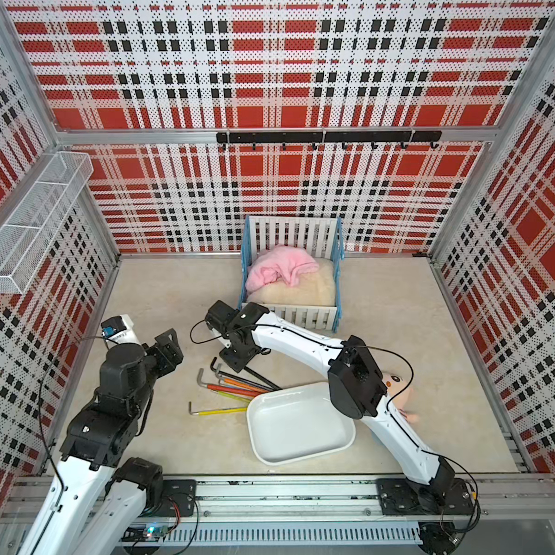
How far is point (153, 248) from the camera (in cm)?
127.2
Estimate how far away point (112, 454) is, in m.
0.49
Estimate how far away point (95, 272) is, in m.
1.17
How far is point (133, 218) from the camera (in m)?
1.17
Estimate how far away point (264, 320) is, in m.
0.68
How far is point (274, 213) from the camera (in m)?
1.17
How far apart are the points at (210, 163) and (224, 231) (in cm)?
27.9
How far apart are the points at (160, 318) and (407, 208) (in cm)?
89.2
